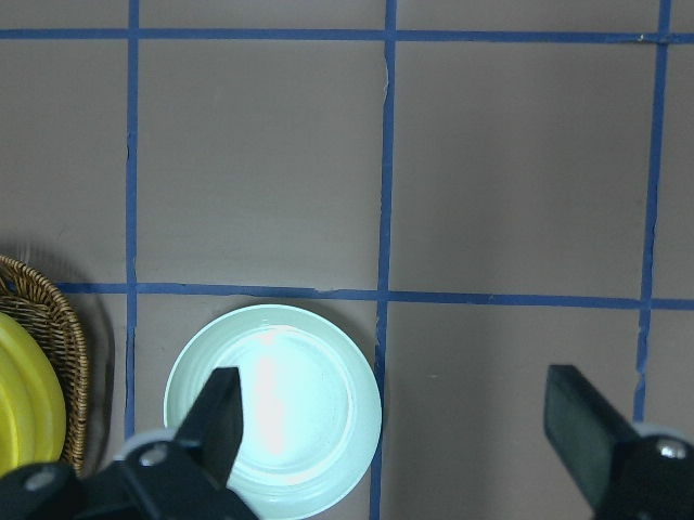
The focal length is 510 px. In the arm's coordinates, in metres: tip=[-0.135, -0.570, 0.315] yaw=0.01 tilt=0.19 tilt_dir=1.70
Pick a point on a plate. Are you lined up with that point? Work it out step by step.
Plate: pixel (309, 390)
Where the gripper would land: (383, 292)
Offset right in the picture: about -0.070 m
Offset up in the picture: about -0.091 m
Picture right, in the arm's axes = (cos(yaw), sin(yaw)) = (cos(0.01), sin(0.01)) = (1.000, 0.010)
Picture up, in the arm's axes = (-sin(yaw), cos(yaw)) = (-0.010, 1.000)
Move = offset right * picture right + offset up * picture up = -0.070 * (1.000, 0.010) + (-0.091) * (-0.010, 1.000) = (-0.069, -0.092) m
New position = tip + move = (-0.135, -0.570) + (-0.069, -0.092) = (-0.204, -0.662) m
Distance to move = sqrt((-0.069)^2 + (-0.092)^2) = 0.115 m
Lined up (within 0.02 m)? 0.115 >= 0.02, so no
